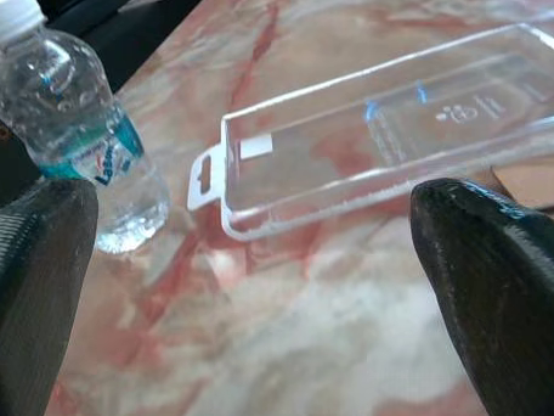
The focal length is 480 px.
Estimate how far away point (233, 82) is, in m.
0.37
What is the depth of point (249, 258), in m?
0.21
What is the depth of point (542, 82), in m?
0.22
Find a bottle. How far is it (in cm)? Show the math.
Pixel: (50, 93)
Edge pixels: (27, 148), (108, 86)
Span in pixels = sqrt((108 - 27)^2 + (148 - 86)^2) = 102 px
Physical span ≈ 4.6 cm
Distance = focal length * physical span / span in pixels = 480 * 4.6 / 102 = 21.6 cm
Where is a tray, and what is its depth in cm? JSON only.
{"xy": [503, 94], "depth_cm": 22.8}
